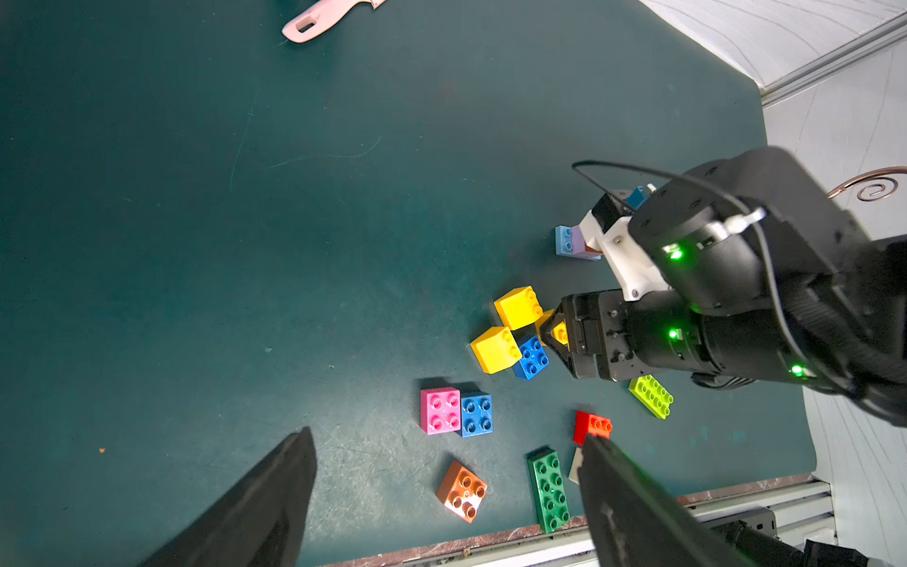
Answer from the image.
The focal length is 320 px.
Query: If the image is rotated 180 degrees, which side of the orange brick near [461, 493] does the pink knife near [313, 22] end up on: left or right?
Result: right
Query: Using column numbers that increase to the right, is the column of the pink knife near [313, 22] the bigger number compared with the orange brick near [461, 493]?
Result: no
